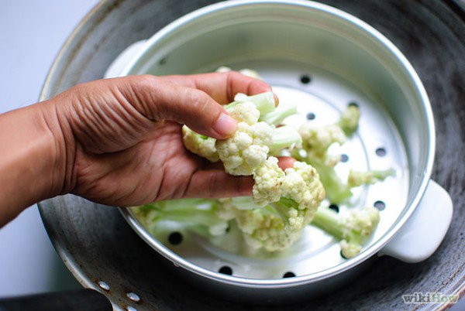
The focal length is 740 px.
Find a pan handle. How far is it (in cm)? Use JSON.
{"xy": [422, 227], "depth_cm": 56.8}
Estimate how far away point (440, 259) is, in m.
0.581
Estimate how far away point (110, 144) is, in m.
0.540
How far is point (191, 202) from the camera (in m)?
0.606
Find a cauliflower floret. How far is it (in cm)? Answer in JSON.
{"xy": [245, 141], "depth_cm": 52.7}
